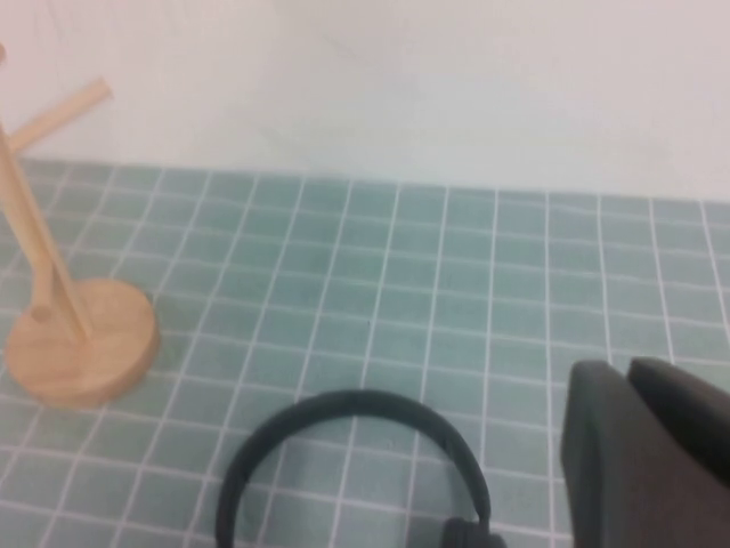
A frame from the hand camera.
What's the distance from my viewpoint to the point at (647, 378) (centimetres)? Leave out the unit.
10.7
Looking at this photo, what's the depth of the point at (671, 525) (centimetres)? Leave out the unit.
6.9
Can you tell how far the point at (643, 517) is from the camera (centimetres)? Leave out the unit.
7.1
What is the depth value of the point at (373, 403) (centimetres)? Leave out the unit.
44.5
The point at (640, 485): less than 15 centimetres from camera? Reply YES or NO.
YES
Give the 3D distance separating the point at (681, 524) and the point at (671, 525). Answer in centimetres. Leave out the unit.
0.1
